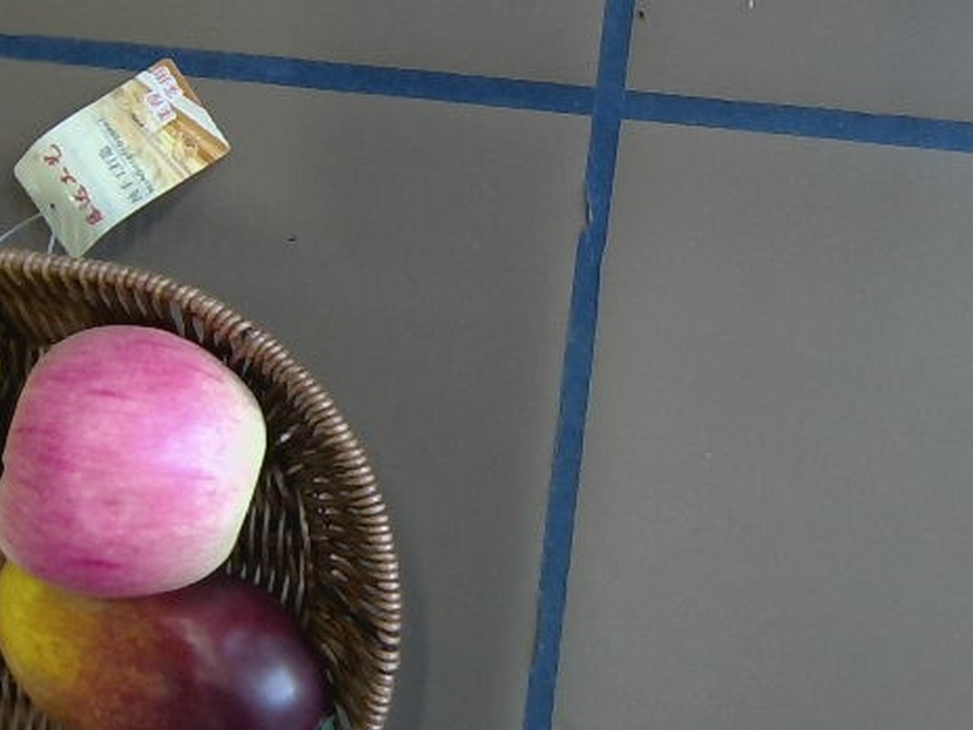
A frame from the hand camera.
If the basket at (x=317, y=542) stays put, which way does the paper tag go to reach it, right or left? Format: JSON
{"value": "right"}
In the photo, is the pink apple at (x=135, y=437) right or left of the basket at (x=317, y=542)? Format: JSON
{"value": "left"}
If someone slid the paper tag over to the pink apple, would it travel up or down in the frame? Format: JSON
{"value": "down"}
